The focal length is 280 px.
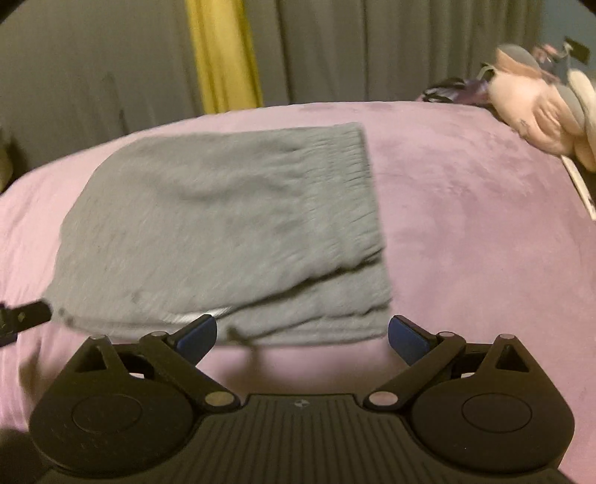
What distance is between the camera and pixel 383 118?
41.0 centimetres

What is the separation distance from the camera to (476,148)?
34.2 centimetres

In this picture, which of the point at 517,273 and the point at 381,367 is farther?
the point at 517,273

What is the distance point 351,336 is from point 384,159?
0.236 m

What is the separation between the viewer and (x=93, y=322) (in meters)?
0.185

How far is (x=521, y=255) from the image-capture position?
0.219 meters

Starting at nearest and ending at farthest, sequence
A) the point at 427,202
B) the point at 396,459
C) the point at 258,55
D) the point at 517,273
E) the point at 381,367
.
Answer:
the point at 396,459
the point at 381,367
the point at 517,273
the point at 427,202
the point at 258,55

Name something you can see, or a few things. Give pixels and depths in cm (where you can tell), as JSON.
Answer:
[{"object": "grey pants", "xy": [224, 231]}, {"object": "pink blanket", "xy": [466, 231], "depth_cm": 24.5}, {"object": "pink plush toy", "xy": [540, 115]}]

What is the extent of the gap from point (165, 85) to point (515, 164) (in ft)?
3.818

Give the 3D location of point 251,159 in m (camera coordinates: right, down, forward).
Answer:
(-0.046, -0.081, 0.227)

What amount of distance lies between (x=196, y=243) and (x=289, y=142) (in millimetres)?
114

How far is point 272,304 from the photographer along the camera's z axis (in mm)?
185

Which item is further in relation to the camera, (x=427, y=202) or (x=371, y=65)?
(x=371, y=65)

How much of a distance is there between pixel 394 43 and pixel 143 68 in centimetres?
100.4

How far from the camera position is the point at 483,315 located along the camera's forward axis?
0.190m

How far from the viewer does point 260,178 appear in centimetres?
21.8

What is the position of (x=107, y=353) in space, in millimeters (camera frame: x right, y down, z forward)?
(-60, 31, 65)

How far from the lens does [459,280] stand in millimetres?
211
